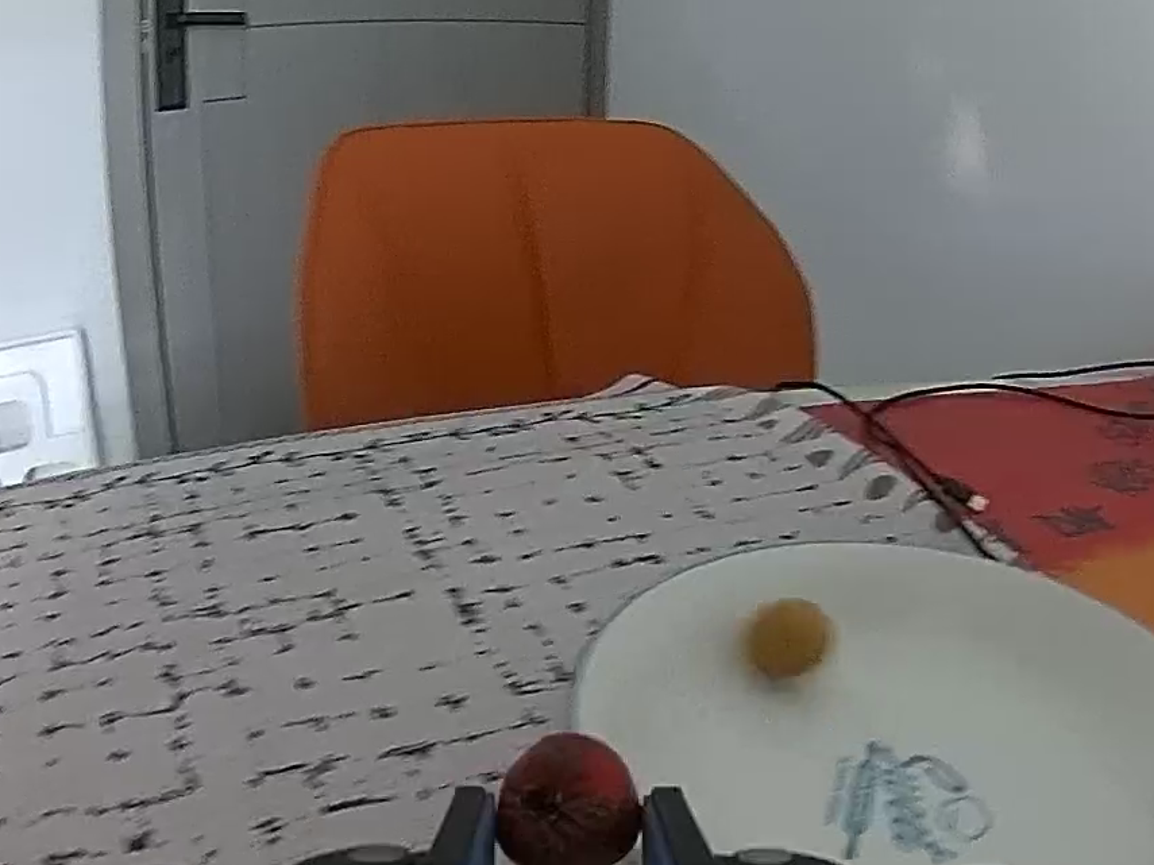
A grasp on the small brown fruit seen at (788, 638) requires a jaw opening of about 3.2 centimetres.
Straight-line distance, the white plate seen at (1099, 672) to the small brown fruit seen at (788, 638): 10.9 centimetres.
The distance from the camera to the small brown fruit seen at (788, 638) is 32.2 centimetres.
